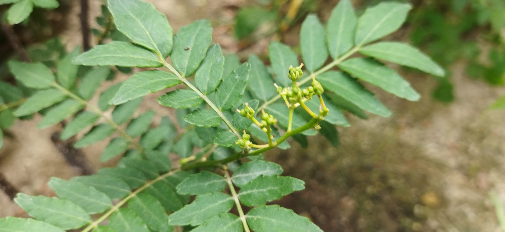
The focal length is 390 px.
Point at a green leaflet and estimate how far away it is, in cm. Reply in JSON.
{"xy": [119, 55], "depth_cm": 13.1}
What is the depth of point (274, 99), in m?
0.170
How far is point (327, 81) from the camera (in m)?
0.164
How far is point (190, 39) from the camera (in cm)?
14.3
